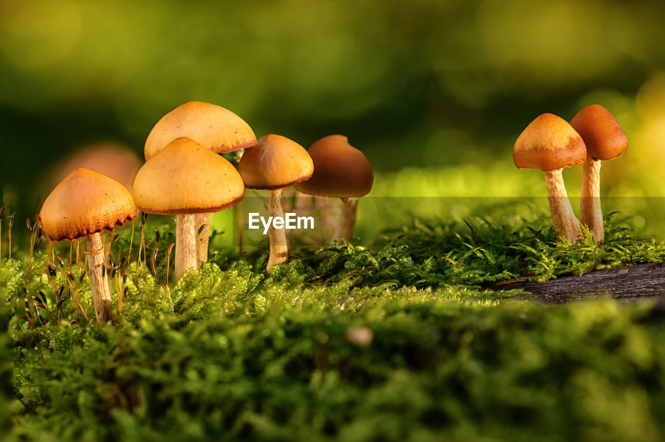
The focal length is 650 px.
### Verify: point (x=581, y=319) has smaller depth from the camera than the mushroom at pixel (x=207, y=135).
Yes

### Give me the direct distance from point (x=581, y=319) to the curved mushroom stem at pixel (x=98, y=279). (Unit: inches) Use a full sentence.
As the crow flies, point (x=581, y=319) to the curved mushroom stem at pixel (x=98, y=279) is 4 in.

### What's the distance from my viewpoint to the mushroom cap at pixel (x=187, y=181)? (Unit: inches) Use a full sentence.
From where the picture was taken, the mushroom cap at pixel (x=187, y=181) is about 6 in away.

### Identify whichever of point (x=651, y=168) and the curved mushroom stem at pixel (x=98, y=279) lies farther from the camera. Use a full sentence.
Out of point (x=651, y=168) and the curved mushroom stem at pixel (x=98, y=279), the one further from the camera is point (x=651, y=168).

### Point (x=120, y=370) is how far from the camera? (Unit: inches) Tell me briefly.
The distance between the lens and point (x=120, y=370) is 4 in.

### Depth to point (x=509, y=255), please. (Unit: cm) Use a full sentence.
From where the picture was taken, point (x=509, y=255) is about 18 cm away.

